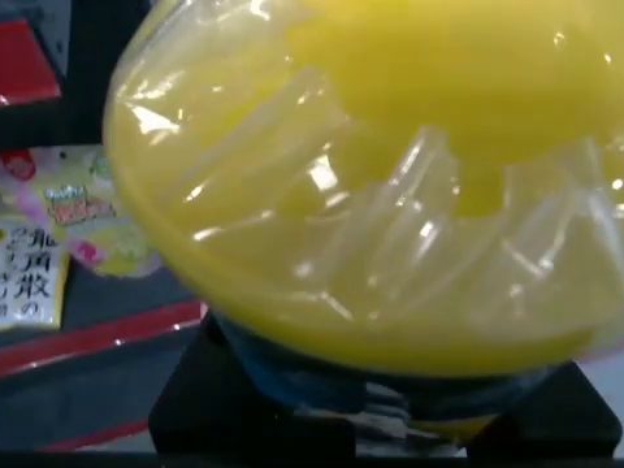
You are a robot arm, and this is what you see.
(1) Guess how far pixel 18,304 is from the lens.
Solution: 57.6 centimeters.
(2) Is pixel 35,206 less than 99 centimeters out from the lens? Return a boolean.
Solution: True
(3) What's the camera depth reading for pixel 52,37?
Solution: 24.7 centimeters.
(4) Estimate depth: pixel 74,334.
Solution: 58.4 centimeters.
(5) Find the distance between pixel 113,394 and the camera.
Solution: 92.1 centimeters.
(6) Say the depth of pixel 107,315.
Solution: 59.0 centimeters.
